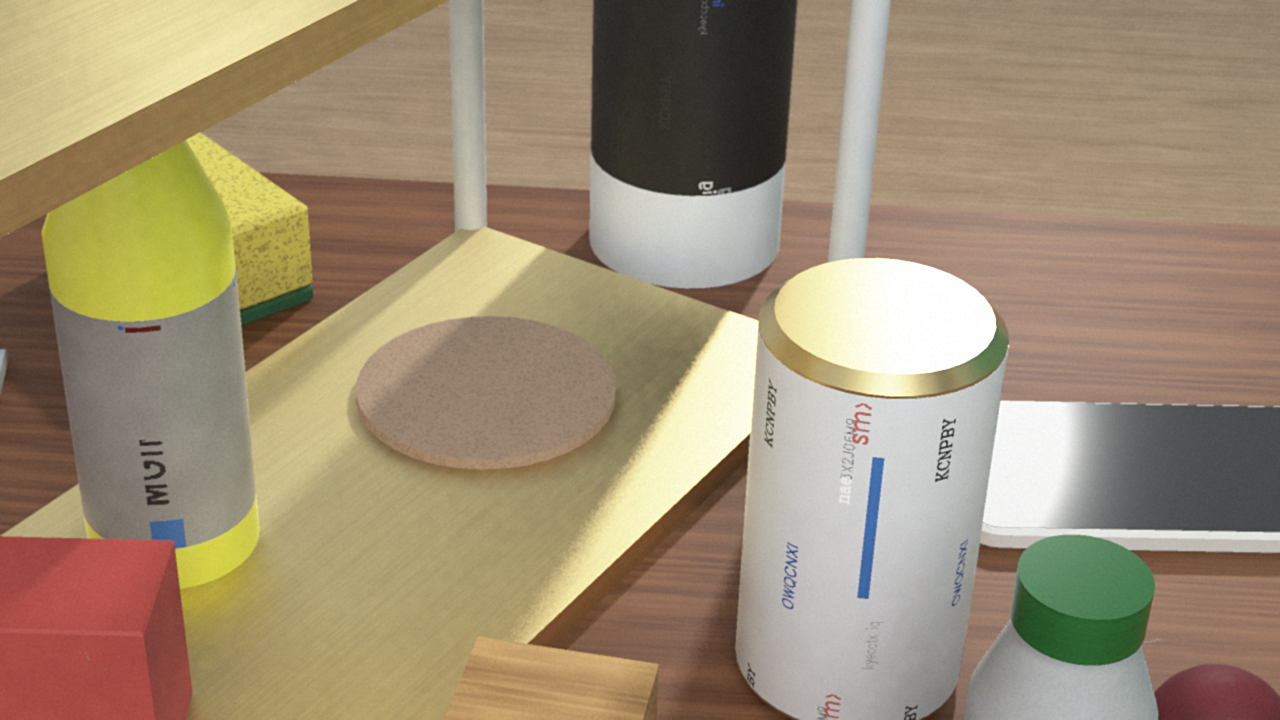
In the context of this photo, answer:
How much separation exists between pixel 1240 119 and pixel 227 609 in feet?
7.353

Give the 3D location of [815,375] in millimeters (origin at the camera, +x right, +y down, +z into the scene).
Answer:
(44, 4, 518)

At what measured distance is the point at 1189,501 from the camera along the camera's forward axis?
0.664 meters

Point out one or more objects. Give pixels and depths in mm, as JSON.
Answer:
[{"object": "bottle", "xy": [156, 363], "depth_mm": 566}, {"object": "coaster", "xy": [486, 392], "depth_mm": 694}]

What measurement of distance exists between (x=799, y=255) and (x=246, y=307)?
0.217m

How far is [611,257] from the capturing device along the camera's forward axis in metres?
0.793

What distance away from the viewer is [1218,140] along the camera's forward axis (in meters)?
2.569

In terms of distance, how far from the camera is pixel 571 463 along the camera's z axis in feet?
2.192

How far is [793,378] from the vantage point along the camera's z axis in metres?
0.523

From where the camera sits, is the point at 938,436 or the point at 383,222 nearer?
the point at 938,436

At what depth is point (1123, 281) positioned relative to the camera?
0.799 meters

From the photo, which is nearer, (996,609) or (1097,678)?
(1097,678)

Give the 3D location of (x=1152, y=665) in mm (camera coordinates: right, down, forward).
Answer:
(152, 91, 608)

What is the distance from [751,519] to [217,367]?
0.157 m

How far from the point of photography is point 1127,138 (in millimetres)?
2567

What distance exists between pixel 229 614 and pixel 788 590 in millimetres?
167

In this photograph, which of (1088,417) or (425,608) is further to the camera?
(1088,417)

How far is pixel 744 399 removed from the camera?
70.2cm
